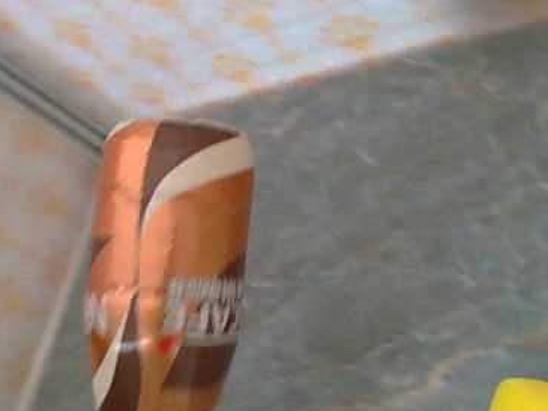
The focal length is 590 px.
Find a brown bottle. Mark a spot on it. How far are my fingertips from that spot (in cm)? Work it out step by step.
Where the fingertips would meet: pixel (196, 406), depth ≈ 9.3 cm
Brown bottle: pixel (173, 216), depth ≈ 20.1 cm
Forward = object depth − fingertip depth = 20.1 − 9.3 = 10.8 cm
Right of the fingertips ≈ -0.7 cm
Down from the fingertips ≈ -2.5 cm
Total distance = √(forward² + right² + down²) = √(10.8² + (-0.7)² + (-2.5)²) = 11.1 cm
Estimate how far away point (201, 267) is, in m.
0.200
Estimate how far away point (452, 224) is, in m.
0.415
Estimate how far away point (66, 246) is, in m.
0.815
